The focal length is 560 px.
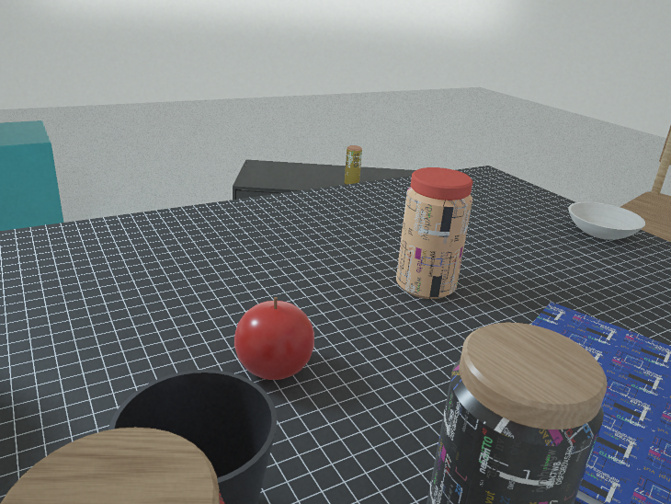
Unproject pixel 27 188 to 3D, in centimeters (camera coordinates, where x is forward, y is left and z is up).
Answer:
(193.4, 106.7, 22.1)

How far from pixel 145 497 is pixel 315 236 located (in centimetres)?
55.2

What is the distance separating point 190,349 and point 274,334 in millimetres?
106

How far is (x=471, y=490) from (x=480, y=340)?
7.5 centimetres

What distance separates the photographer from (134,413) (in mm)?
328

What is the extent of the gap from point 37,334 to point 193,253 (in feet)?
0.670

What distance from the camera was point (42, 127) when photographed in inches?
81.55

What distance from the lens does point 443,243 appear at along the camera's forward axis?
57.5 cm

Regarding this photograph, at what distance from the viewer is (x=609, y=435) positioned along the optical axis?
428 millimetres

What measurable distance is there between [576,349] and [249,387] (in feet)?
0.616

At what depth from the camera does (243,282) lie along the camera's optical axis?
0.617 meters

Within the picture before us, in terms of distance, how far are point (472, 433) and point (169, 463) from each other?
14.5 centimetres

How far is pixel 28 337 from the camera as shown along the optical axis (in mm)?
504

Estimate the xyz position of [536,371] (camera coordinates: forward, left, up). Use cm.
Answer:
(27.5, -9.8, -5.8)

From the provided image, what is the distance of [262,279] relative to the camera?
2.057 ft

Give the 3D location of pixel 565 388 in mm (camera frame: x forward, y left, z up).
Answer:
(264, -107, -64)

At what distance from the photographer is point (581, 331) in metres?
0.555

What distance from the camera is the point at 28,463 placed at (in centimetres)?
38.2
